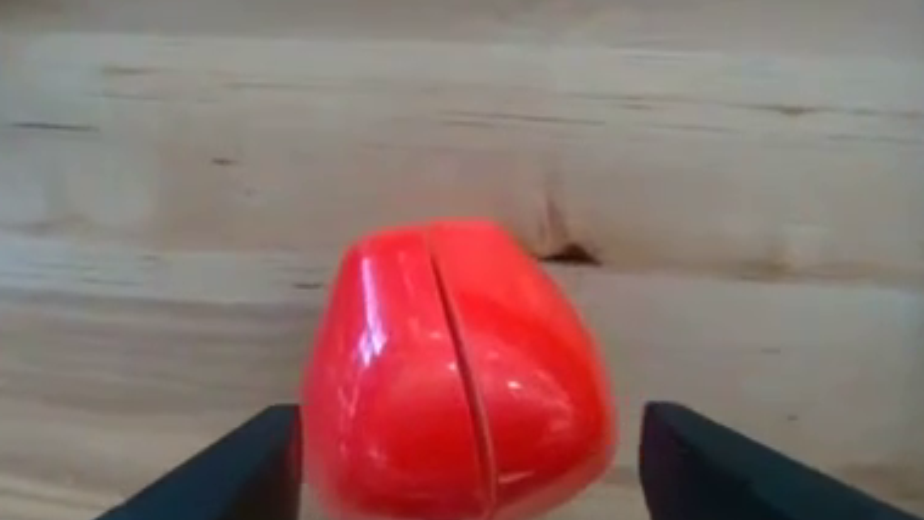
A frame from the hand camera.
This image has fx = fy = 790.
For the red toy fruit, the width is 54mm.
